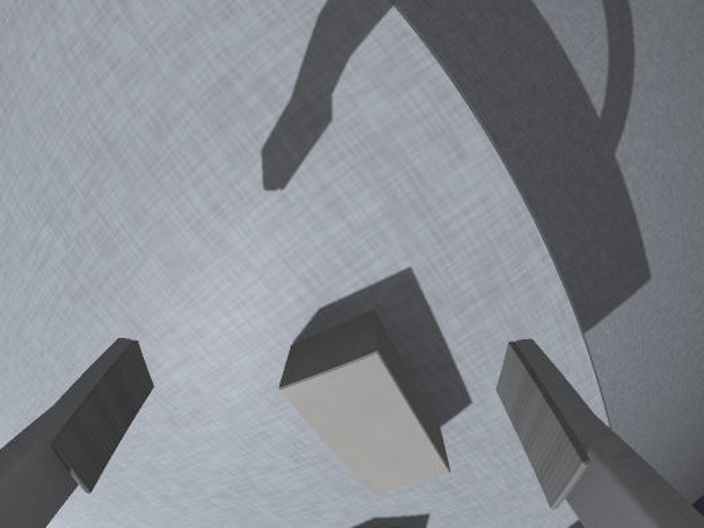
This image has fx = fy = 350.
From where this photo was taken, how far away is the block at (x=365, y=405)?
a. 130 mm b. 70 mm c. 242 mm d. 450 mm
a
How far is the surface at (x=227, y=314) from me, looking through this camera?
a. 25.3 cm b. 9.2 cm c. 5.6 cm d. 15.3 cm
d
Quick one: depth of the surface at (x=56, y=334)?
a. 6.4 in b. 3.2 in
a
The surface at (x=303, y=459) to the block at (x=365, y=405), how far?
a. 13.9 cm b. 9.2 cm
b
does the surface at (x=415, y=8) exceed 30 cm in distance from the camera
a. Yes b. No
a
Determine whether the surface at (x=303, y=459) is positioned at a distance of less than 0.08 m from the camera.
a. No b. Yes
a
